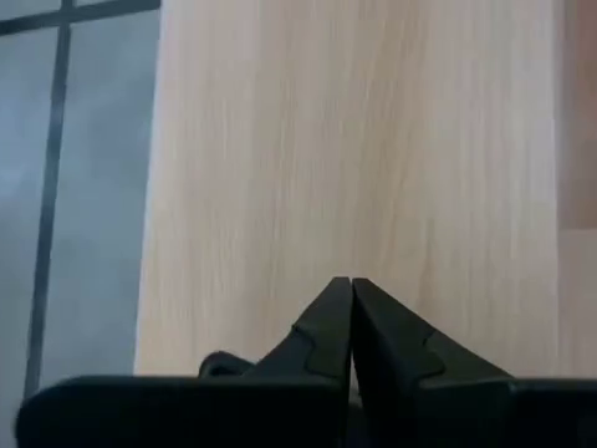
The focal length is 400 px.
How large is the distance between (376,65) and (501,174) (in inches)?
2.75

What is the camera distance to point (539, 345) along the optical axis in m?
0.14

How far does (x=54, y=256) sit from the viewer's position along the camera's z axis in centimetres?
130.1

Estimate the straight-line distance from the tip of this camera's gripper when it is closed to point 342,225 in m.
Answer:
0.06

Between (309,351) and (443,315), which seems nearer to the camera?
(309,351)

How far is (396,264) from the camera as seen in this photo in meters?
0.16

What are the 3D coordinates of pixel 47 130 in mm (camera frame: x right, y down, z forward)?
(-817, -307, 1355)

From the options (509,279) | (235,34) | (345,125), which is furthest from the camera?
(235,34)

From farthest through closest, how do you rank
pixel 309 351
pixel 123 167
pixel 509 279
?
pixel 123 167, pixel 509 279, pixel 309 351

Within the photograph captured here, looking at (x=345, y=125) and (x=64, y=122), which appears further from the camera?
(x=64, y=122)

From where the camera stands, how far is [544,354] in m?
0.14

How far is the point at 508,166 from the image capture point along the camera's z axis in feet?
0.49

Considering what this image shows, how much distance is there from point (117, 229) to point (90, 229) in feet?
0.34

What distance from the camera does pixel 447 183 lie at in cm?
15.8

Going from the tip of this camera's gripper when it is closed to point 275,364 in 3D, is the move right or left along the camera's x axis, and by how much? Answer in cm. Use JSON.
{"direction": "left", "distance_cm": 2.0}

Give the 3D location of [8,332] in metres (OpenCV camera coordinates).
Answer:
(-0.934, 0.351, 1.336)

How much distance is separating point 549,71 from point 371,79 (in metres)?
0.07

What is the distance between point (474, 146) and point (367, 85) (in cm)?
5.2

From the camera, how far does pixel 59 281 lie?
1.28 metres

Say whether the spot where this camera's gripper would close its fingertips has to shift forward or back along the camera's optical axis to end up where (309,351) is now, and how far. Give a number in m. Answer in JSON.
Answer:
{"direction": "back", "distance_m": 0.044}

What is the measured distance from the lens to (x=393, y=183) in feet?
0.54

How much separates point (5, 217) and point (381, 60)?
158.0cm

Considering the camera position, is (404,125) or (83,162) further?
(83,162)

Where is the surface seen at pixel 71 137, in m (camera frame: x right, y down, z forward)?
(-0.721, -0.275, 1.318)

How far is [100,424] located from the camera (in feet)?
0.11

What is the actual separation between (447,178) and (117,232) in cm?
122.5

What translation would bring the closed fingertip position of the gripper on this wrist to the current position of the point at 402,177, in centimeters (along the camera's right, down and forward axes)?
(2.6, -3.9, 5.5)
